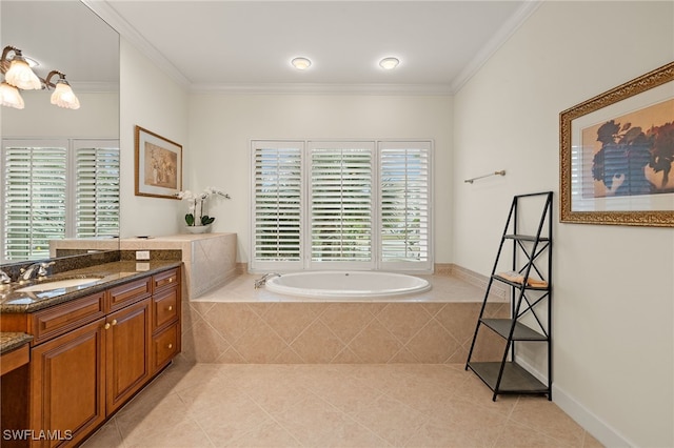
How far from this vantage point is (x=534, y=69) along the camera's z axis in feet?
7.42

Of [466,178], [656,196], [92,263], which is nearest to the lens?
[656,196]

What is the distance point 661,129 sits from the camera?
1392 millimetres

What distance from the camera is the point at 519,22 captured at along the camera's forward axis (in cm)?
239

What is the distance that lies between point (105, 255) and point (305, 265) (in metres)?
1.91

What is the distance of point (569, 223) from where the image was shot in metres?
1.91

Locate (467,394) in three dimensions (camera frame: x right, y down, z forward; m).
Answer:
(0.89, 1.17, 2.17)

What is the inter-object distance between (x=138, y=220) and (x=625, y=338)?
349 centimetres

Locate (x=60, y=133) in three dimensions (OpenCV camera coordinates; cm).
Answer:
(-178, -59, 204)

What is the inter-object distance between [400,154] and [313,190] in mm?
1104

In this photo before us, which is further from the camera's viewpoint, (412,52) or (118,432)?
(412,52)

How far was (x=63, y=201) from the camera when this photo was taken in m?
2.07

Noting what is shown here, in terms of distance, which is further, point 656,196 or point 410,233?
point 410,233

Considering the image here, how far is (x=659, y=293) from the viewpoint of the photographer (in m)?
1.40

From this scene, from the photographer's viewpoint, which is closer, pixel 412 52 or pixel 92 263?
pixel 92 263

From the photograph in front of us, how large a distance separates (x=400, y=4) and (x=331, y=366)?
2.80 meters

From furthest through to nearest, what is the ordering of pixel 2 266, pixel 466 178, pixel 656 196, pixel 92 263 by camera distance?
pixel 466 178
pixel 92 263
pixel 2 266
pixel 656 196

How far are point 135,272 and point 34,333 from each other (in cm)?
72

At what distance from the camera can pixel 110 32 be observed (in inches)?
96.8

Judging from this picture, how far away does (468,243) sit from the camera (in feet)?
11.0

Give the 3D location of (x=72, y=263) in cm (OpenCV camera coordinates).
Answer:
(-179, 27, 214)

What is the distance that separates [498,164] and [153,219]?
10.6 ft

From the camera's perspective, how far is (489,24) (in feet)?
8.21
